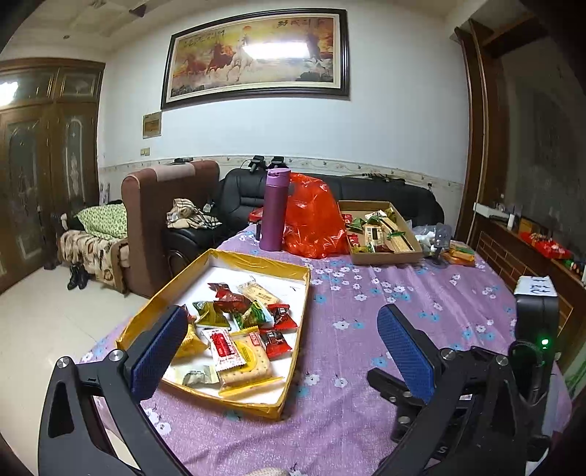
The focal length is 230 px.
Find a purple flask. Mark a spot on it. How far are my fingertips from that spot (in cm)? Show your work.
Where the fingertips would meet: pixel (281, 299), depth ≈ 13.1 cm
Purple flask: pixel (275, 211), depth ≈ 59.3 cm
Forward = object depth - fingertip depth = 59.3 - 13.1 = 46.2 cm
Right of the fingertips ≈ -1.7 cm
Down from the fingertips ≈ -11.1 cm
Straight-line distance = √(forward² + right² + down²) = √(46.2² + (-1.7)² + (-11.1)²) = 47.5 cm
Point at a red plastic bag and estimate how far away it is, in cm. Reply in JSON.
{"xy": [315, 216], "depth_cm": 59.5}
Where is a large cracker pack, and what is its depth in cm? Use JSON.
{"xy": [249, 361], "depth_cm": 25.5}
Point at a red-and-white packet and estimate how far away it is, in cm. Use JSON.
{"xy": [222, 345], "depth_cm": 26.1}
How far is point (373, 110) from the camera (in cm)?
157.0
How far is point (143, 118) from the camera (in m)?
2.029
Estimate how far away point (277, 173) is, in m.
0.566
